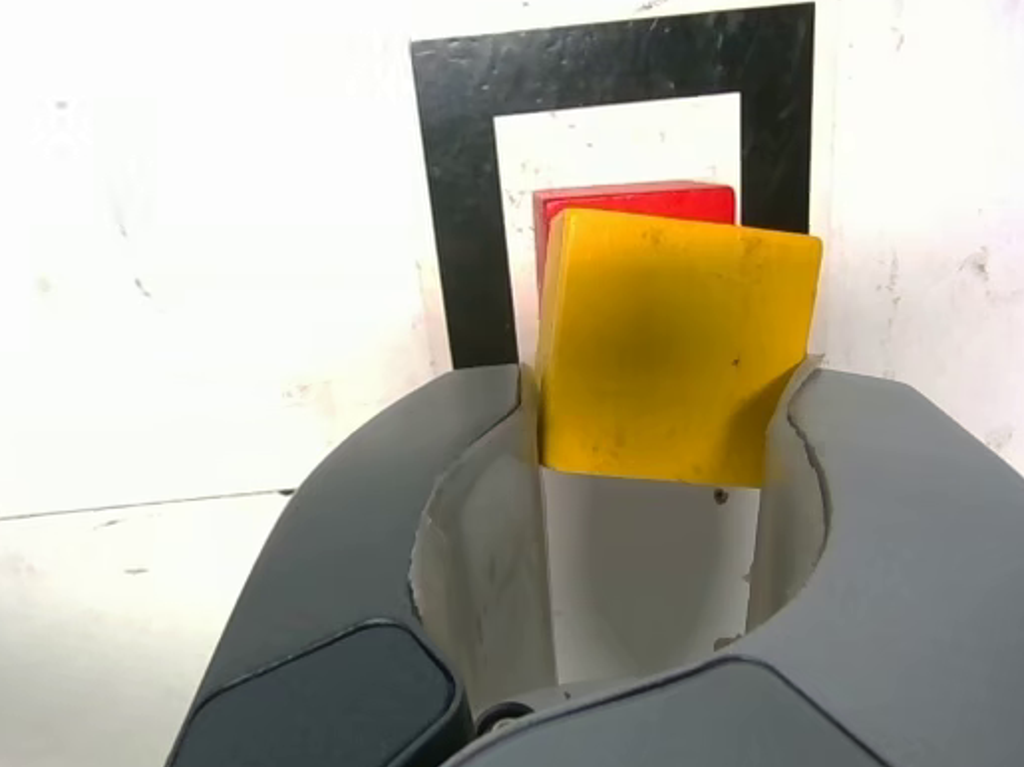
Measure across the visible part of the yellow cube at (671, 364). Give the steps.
Actual size ≈ 3.9 cm
Endpoints: (658, 478), (688, 221)
Apparent size = sqrt((688 - 658)^2 + (478 - 221)^2) = 259 px
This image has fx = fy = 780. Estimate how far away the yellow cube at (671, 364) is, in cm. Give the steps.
Depth = focal length * actual size / apparent size = 780 * 3.9 / 259 = 11.7 cm
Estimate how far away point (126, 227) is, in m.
0.19
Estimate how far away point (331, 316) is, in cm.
20.4
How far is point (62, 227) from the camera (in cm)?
19.2
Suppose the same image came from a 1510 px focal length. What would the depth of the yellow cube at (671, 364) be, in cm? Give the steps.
Depth = focal length * actual size / apparent size = 1510 * 3.9 / 259 = 22.7 cm
